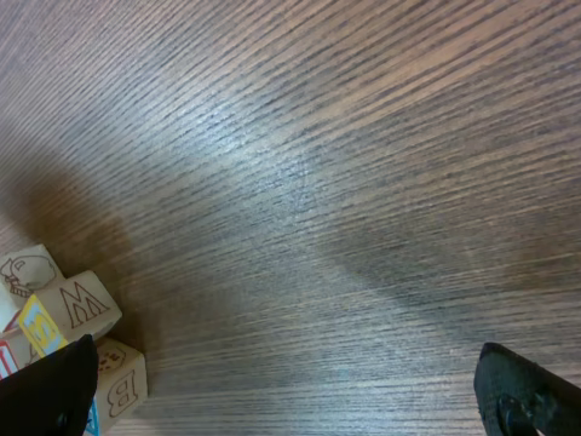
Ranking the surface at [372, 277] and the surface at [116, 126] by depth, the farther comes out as the surface at [116, 126].
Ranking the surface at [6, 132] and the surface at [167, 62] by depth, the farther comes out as the surface at [6, 132].
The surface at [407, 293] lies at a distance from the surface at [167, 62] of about 4.6 in.
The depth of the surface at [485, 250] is 4.4 in.
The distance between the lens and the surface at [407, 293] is 4.9 in.
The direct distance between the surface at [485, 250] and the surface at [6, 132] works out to 9.1 in.
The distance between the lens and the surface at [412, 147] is 4.4 in.
